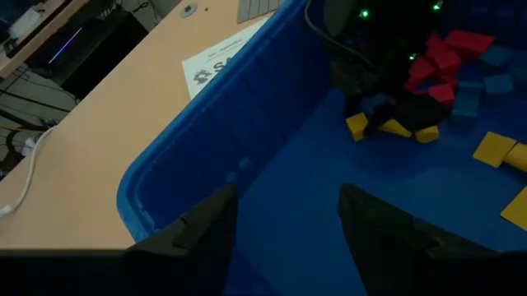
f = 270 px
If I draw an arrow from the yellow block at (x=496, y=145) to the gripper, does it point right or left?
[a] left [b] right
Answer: a
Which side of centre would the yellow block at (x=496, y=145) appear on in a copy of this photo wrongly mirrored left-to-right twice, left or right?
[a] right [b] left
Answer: a
